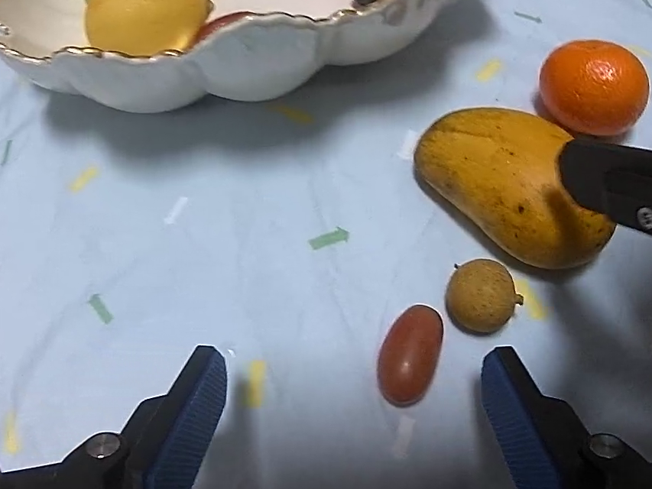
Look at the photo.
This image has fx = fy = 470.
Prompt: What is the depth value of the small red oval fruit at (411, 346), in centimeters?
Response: The depth is 13.3 centimeters.

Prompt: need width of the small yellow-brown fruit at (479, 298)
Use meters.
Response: Best guess: 0.022 meters.

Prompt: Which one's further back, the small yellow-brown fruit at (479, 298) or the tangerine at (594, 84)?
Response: The more distant is the tangerine.

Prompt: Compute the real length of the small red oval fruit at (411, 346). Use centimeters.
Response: It's about 3.1 centimeters long.

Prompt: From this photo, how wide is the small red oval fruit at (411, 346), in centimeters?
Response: About 1.7 centimeters, judging by the image.

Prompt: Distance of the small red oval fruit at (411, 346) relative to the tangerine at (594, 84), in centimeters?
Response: Best guess: 12.1 centimeters.

